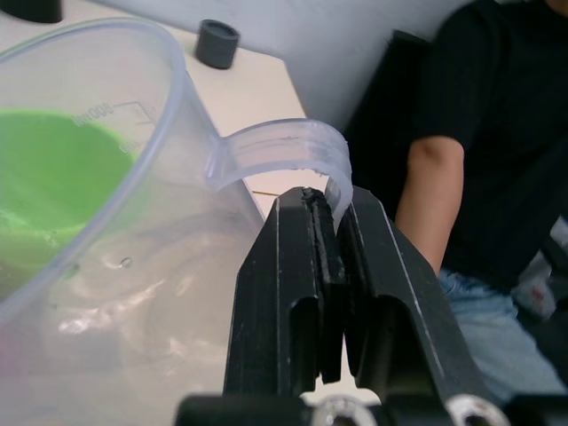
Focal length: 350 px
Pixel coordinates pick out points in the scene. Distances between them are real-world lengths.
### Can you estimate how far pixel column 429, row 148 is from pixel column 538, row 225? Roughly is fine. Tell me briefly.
~45 cm

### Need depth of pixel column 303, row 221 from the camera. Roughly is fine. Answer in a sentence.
That's 7 cm.

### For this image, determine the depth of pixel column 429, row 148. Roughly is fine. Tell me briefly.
Somewhere near 57 cm.

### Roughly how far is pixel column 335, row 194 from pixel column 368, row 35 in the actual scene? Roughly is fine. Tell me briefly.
About 82 cm, straight-line.

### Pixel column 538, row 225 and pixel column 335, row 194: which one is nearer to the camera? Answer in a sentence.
Pixel column 335, row 194 is closer to the camera.

